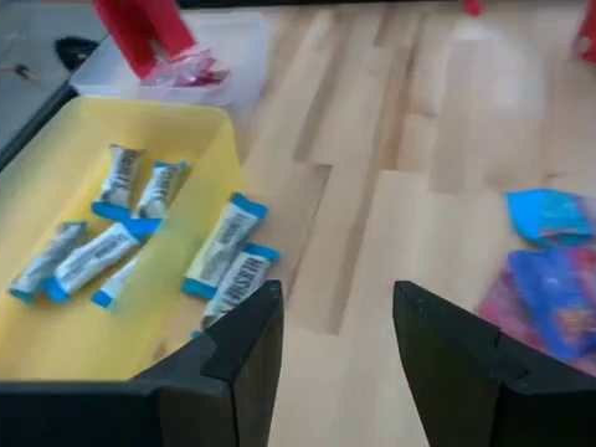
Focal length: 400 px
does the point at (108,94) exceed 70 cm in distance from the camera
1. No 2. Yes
1. No

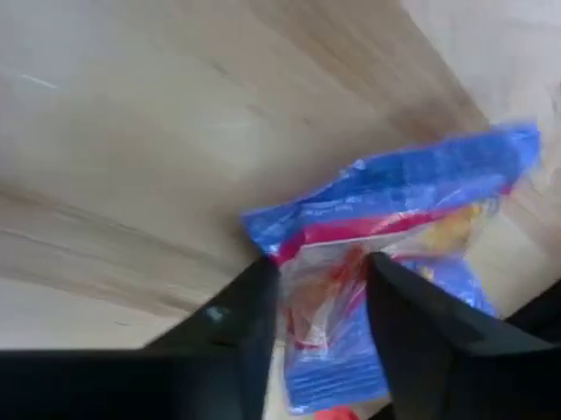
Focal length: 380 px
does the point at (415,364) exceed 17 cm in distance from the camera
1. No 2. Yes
1. No

